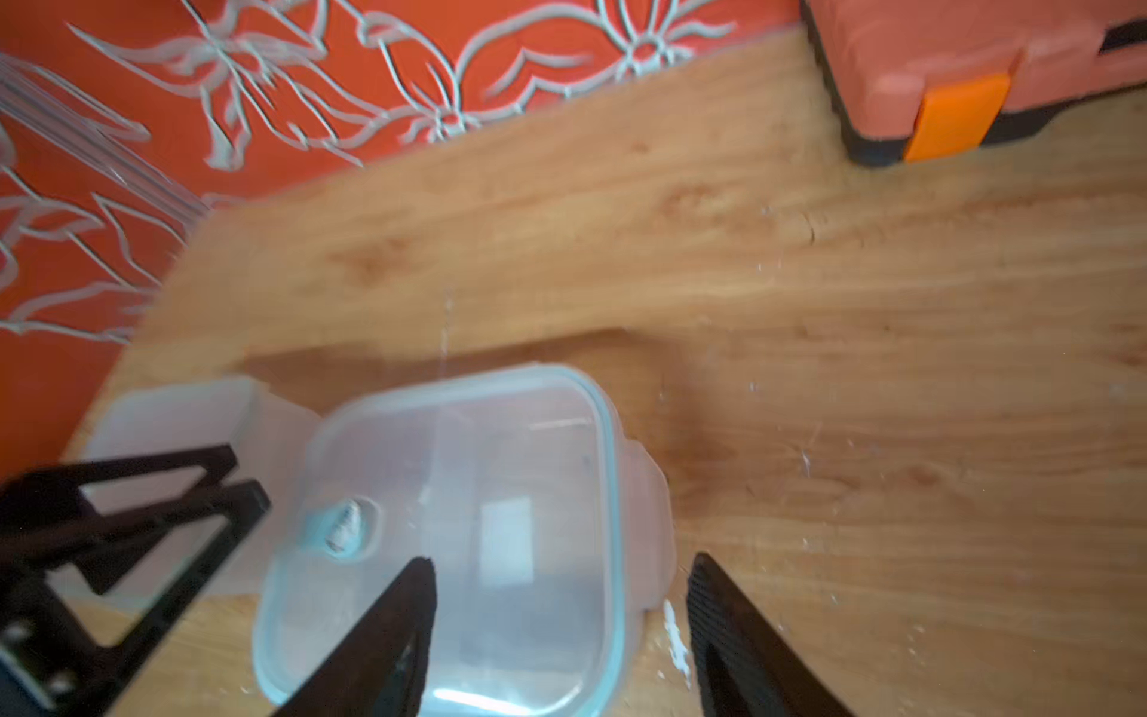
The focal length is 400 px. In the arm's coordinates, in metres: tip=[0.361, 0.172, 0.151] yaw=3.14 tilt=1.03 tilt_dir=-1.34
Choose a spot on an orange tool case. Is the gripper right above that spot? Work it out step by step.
Orange tool case: at (945, 76)
Spot straight below the gripper: (659, 588)
Gap right in the image: about 0.180 m
Gap up in the image: about 0.214 m
Image right, in the arm's axes = (cos(yaw), sin(yaw)) = (cos(3.14), sin(3.14)) = (-1.000, 0.002)
Image up, in the arm's axes = (-sin(yaw), cos(yaw)) = (-0.002, -1.000)
Move = gap right * image right + gap up * image up = 0.180 * (-1.000, 0.002) + 0.214 * (-0.002, -1.000) = (-0.180, -0.214) m
New position = tip + move = (0.361, 0.172) + (-0.180, -0.214) = (0.181, -0.042) m
Distance to move = sqrt((-0.180)^2 + (-0.214)^2) = 0.280 m
Lined up (within 0.02 m)? 0.280 >= 0.02, so no
